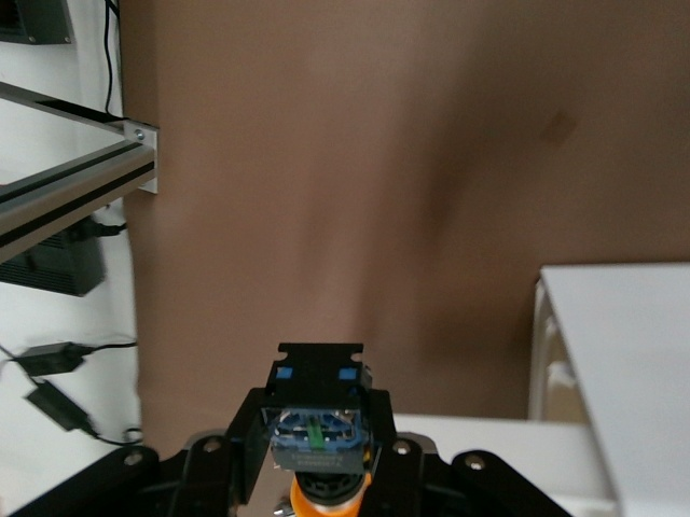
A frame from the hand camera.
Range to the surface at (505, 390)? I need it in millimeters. Maybe 575 millimeters.
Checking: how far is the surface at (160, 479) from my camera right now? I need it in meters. Approximately 0.109 meters.
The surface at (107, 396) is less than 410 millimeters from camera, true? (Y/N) N
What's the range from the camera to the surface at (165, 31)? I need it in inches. About 16.8 inches from the camera.
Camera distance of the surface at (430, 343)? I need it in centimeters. I'd estimate 56.0 centimeters.
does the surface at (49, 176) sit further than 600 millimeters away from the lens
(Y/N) N
